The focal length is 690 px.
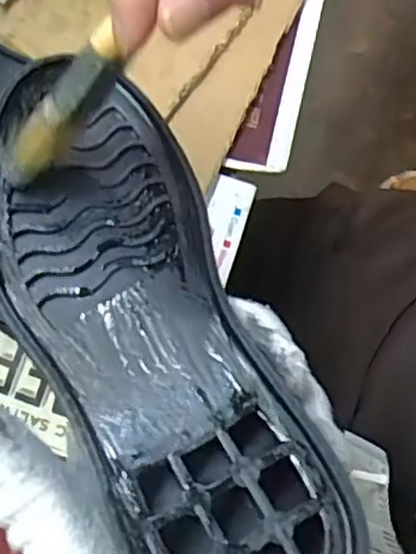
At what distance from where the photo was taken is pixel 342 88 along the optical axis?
4.216 ft

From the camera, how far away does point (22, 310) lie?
0.710ft

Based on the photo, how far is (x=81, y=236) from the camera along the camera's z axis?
0.24 meters

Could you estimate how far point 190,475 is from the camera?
190 mm

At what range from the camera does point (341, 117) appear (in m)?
1.25

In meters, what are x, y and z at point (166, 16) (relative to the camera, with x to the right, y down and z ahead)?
(-0.012, -0.072, 0.188)

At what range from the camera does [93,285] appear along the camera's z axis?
22.7 centimetres

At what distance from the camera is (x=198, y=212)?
0.24 m

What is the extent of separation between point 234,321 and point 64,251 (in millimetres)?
64

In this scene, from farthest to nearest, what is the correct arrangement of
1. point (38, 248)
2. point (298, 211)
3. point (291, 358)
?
1. point (298, 211)
2. point (38, 248)
3. point (291, 358)

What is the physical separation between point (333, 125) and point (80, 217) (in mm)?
1067

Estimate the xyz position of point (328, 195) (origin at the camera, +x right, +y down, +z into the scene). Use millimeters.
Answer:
(91, -62, 528)

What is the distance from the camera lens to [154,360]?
0.21 meters

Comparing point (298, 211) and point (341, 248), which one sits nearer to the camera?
point (341, 248)

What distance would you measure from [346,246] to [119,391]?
0.902ft

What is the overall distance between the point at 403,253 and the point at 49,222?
9.31 inches

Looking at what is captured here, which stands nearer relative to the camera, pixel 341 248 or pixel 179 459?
pixel 179 459

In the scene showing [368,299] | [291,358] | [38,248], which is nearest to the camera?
[291,358]

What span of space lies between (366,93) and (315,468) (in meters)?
1.20

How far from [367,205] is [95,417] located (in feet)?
1.12

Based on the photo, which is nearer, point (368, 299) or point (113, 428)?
point (113, 428)

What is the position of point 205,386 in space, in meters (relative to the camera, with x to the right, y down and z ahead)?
(-0.001, 0.031, 0.203)

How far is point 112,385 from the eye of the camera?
204 millimetres
